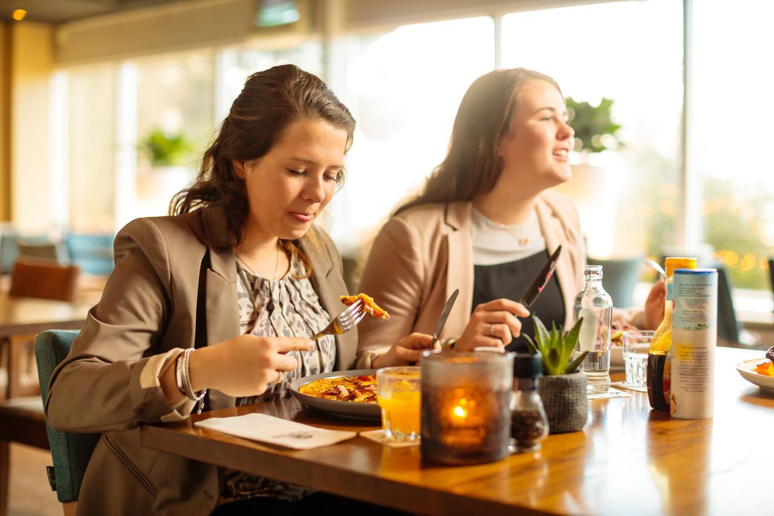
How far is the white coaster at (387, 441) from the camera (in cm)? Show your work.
Opposite edges: (359, 433), (419, 444)
True size: about 8.5 cm
Size in the image = sqrt((419 - 359)^2 + (444 - 433)^2) = 61 px
Focal length: about 800 px
Depth = focal length * true size / size in the image = 800 * 8.5 / 61 = 111.5 cm
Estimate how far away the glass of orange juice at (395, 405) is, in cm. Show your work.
Opposite edges: (398, 366), (398, 443)
True size: about 10.4 cm
Size in the image = 443 - 366 = 77 px
Depth = focal length * true size / size in the image = 800 * 10.4 / 77 = 108.1 cm
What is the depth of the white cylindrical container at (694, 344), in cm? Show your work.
Opposite edges: (696, 268), (693, 419)
True size: about 23.4 cm
Size in the image = sqrt((696 - 693)^2 + (419 - 268)^2) = 151 px
Depth = focal length * true size / size in the image = 800 * 23.4 / 151 = 124.0 cm
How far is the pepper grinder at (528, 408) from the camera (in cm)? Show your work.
Opposite edges: (530, 353), (529, 451)
True size: about 12.6 cm
Size in the image = sqrt((530 - 529)^2 + (451 - 353)^2) = 98 px
Depth = focal length * true size / size in the image = 800 * 12.6 / 98 = 102.9 cm
